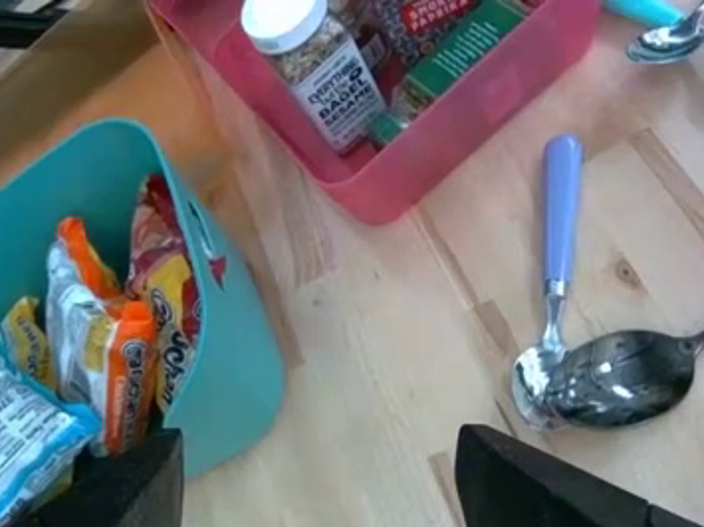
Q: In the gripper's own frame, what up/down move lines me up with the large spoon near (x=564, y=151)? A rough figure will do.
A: Up 36 millimetres
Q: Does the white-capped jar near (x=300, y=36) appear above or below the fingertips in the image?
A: Above
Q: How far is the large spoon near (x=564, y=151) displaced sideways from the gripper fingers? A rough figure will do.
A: Right 145 millimetres
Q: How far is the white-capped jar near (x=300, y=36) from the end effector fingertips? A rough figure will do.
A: 280 millimetres
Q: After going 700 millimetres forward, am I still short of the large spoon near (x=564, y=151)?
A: No
